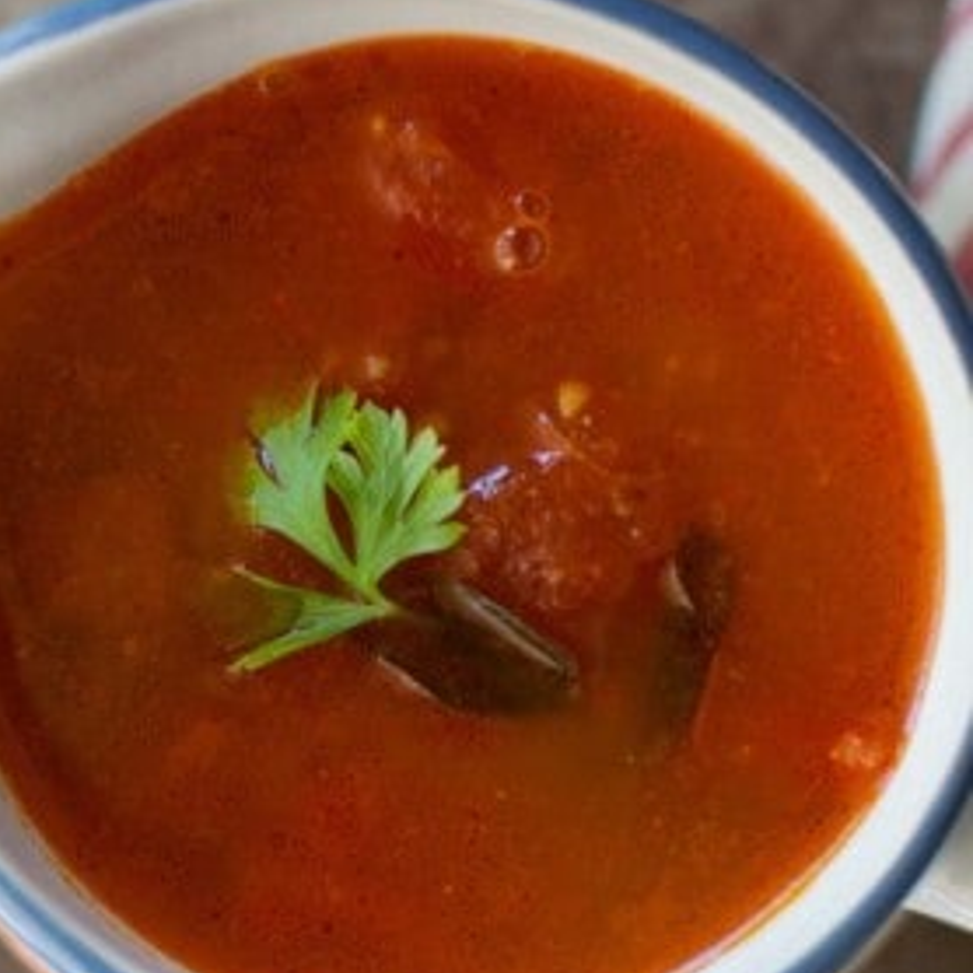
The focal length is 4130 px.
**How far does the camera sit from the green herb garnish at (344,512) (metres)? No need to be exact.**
0.36 metres or so.

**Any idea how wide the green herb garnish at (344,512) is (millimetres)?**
About 18 millimetres, judging by the image.

